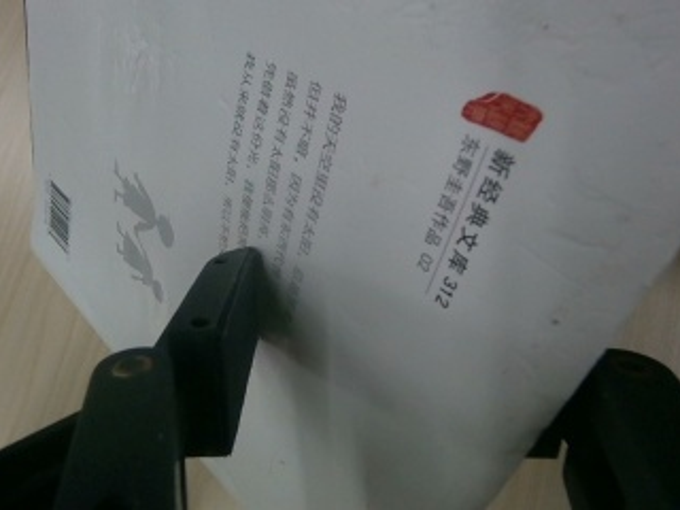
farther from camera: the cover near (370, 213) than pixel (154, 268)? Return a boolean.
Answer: false
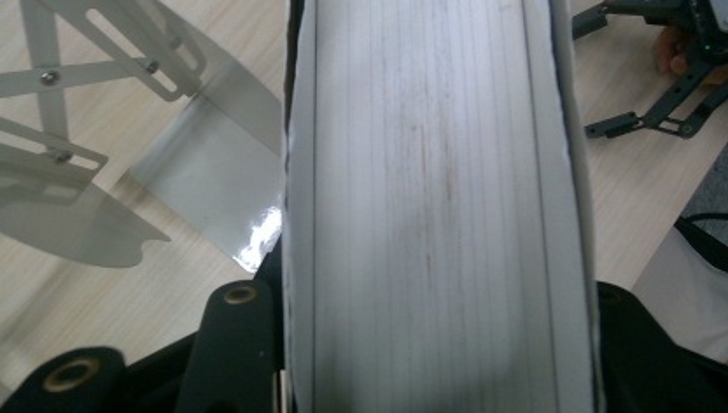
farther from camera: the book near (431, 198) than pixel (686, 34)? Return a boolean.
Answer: false
